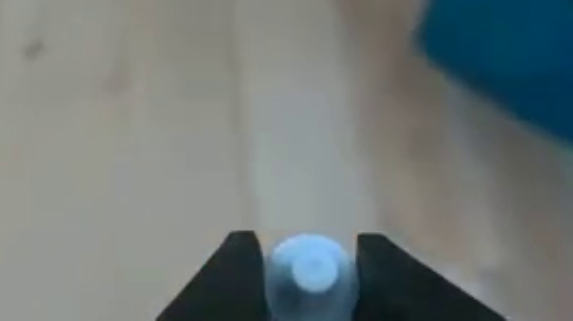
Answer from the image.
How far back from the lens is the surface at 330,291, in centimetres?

Approximately 9.7cm

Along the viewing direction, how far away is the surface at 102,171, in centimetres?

Approximately 24.3cm

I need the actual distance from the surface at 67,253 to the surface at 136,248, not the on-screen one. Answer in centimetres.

Approximately 2.3cm

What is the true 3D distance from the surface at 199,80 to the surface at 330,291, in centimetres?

Approximately 18.4cm

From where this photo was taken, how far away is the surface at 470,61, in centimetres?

Approximately 28.0cm

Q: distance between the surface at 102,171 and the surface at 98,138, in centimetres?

Approximately 1.3cm

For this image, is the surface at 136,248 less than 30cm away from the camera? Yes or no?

Yes

